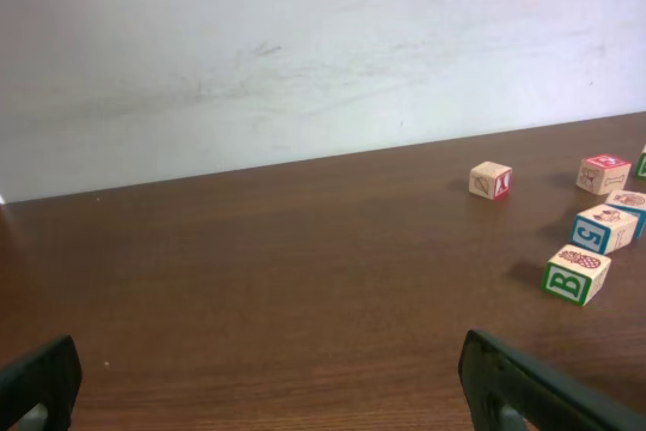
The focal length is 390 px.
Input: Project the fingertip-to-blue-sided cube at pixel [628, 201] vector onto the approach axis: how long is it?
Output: Estimated 24.4 cm.
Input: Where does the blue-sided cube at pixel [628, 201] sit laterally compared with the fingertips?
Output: It comes to 31.8 cm right.
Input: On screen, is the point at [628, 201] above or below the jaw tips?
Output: In the image, the point at [628, 201] is above the jaw tips.
